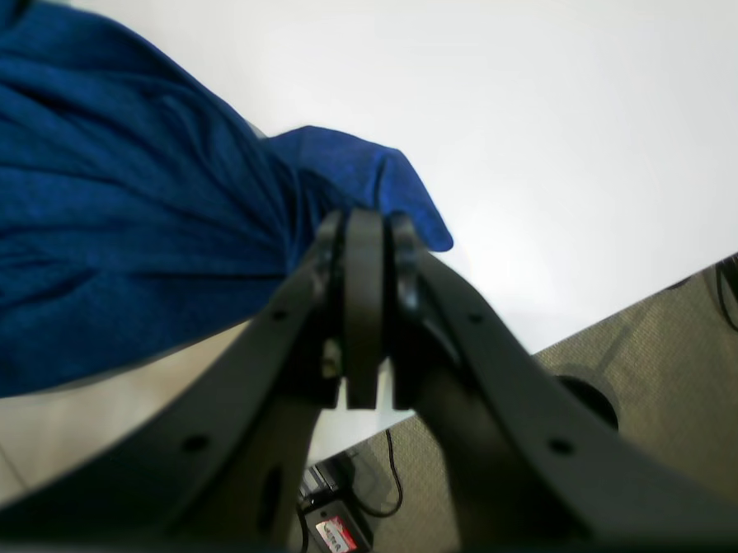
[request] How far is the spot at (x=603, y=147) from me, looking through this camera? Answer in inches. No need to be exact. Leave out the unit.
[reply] 7
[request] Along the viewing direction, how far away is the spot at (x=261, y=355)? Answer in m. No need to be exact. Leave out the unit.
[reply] 0.07
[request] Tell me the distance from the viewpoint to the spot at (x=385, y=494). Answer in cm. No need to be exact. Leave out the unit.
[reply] 95
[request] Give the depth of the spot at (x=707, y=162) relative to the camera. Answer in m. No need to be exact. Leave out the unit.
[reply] 0.17
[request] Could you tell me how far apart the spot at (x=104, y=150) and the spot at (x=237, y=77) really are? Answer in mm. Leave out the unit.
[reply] 59
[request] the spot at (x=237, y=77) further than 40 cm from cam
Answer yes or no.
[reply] No.
